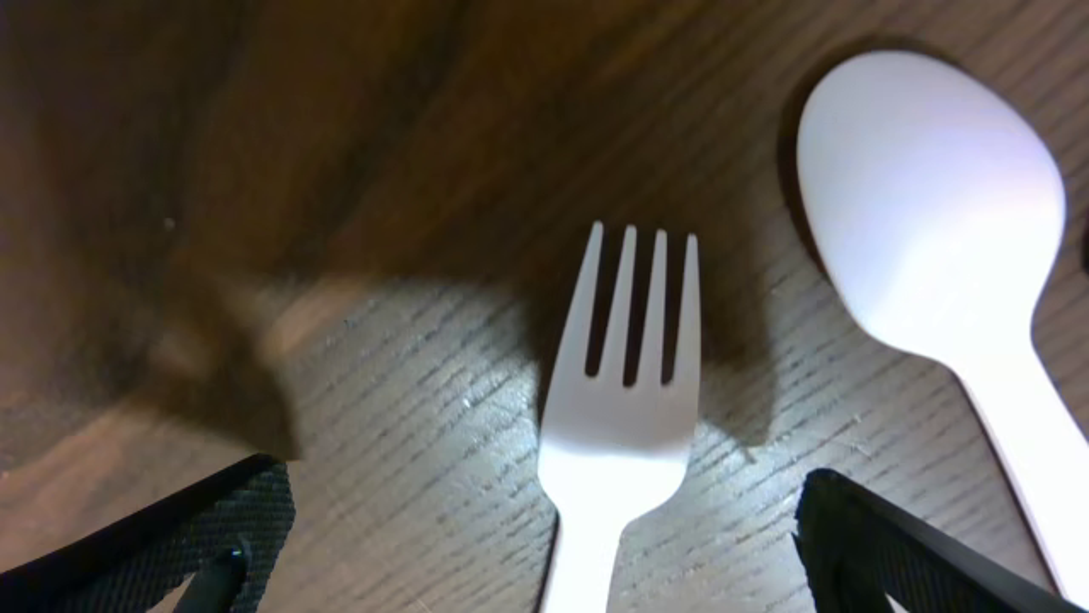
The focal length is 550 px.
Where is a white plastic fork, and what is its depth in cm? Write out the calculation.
Position in the image: (618, 428)
Opposite edges: (545, 412), (691, 436)
Size in the image = √((691 - 545)² + (436 - 412)²) = 148 px
True size ≈ 2.7 cm
Distance from the camera = focal length · true size / size in the image = 550 · 2.7 / 148 = 10.0 cm
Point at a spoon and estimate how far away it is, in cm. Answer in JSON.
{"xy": [931, 181], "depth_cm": 8.1}
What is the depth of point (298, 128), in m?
0.081
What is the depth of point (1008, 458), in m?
0.107
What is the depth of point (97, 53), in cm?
7.7
